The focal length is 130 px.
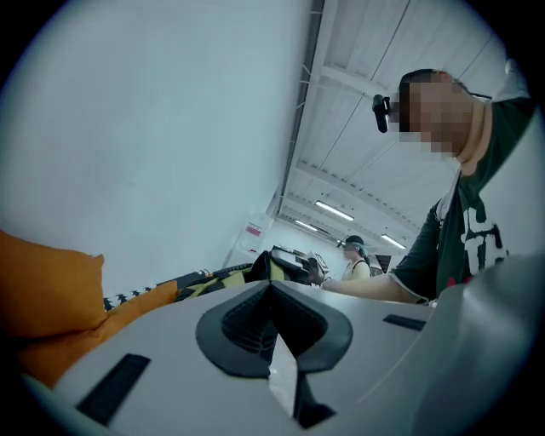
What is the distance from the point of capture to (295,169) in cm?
270.1

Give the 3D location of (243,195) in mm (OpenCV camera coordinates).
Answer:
(-245, -203, 1117)

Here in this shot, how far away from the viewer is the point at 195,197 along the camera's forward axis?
0.528 meters

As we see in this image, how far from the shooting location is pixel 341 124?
1.463m

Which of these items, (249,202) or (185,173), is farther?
(249,202)

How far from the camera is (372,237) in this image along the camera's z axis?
13.731 feet

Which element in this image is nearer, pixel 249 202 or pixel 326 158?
pixel 249 202

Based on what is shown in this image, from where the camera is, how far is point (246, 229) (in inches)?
56.61

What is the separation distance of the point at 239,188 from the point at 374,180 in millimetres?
2550

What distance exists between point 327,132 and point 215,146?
1940 millimetres

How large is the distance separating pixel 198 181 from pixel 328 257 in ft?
19.869

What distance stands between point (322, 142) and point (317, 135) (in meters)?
0.158

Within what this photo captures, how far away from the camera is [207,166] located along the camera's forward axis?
1.680ft

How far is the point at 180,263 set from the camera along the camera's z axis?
1.875 ft

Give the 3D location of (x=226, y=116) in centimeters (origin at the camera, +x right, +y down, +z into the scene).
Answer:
(-19.8, -44.5, 45.7)

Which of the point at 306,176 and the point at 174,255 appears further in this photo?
the point at 306,176

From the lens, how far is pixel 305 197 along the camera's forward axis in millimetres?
4356
